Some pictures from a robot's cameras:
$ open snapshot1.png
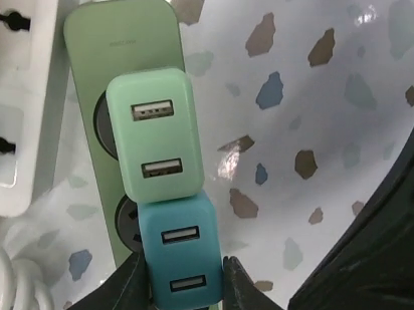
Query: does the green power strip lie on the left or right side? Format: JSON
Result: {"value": "left"}
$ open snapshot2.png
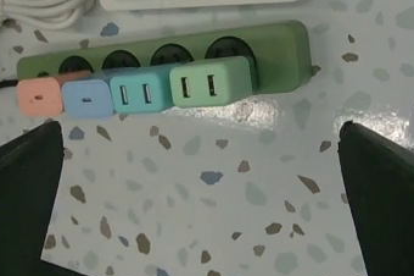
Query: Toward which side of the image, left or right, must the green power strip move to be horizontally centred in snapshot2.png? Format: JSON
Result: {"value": "left"}
